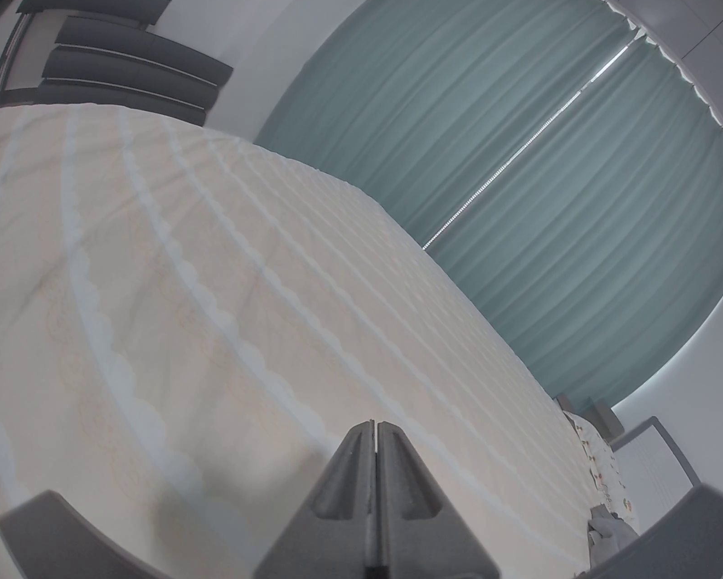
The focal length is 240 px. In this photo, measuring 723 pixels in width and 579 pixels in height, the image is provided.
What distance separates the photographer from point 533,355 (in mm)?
1197

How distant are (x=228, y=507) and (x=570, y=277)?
1.570 metres

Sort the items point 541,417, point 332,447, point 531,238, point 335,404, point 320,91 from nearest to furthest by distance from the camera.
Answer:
point 332,447 < point 335,404 < point 541,417 < point 531,238 < point 320,91

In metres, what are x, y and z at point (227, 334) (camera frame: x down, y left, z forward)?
(0.030, 0.094, 0.152)

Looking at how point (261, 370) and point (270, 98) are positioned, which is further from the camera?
point (270, 98)

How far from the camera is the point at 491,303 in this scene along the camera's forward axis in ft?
4.100

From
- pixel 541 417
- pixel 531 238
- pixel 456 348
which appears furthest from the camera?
pixel 531 238

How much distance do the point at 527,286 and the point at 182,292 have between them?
1.458 m

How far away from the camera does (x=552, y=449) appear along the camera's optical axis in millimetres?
425

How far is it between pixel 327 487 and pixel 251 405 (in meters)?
0.095

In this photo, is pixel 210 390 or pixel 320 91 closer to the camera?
pixel 210 390

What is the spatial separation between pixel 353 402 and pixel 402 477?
132 millimetres

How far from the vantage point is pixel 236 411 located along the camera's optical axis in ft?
0.389

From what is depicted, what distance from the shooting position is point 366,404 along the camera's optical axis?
19.0cm

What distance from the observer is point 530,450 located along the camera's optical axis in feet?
1.094

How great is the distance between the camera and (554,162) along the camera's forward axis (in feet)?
3.153

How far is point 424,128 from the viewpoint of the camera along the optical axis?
1.221 metres

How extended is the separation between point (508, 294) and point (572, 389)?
830 millimetres

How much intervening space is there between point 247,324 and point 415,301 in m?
0.355

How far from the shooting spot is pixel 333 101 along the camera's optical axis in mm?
1403

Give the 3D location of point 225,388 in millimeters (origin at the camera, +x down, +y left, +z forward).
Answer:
(58, 82, 124)

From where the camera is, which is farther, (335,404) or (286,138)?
(286,138)

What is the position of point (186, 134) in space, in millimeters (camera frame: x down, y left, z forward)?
(-258, 289, 299)
